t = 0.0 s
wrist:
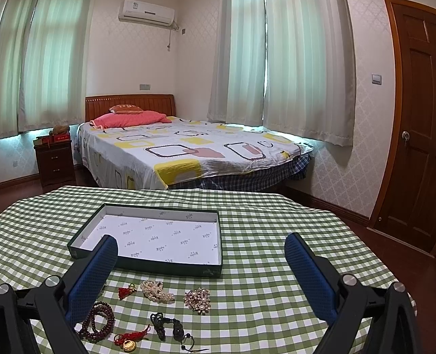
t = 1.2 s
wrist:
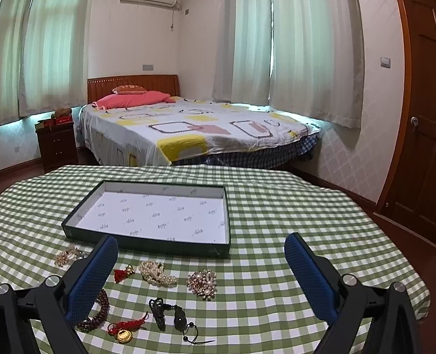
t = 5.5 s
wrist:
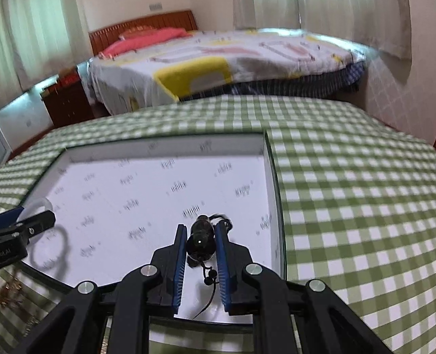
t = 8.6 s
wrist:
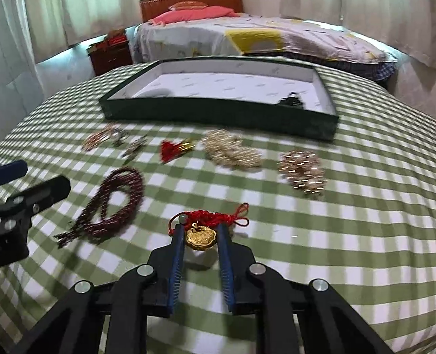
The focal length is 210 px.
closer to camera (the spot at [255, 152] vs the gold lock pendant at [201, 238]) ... The gold lock pendant at [201, 238]
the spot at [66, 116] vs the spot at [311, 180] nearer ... The spot at [311, 180]
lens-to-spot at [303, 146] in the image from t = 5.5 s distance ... 0.27 m
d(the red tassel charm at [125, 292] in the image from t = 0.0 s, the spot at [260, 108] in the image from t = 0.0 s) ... 1.99 m
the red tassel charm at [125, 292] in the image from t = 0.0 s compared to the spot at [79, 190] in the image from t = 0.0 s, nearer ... The red tassel charm at [125, 292] in the image from t = 0.0 s
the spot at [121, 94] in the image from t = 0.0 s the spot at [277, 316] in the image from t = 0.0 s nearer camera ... The spot at [277, 316] in the image from t = 0.0 s
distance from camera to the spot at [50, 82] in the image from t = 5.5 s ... 1.55 m
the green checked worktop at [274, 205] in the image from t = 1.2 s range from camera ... 0.52 m
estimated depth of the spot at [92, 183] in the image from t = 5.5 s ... 0.25 m
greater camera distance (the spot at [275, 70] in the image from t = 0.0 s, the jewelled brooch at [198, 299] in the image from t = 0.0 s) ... The spot at [275, 70] in the image from t = 0.0 s
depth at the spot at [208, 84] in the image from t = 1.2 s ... 2.49 m
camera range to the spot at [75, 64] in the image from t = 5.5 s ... 1.60 m
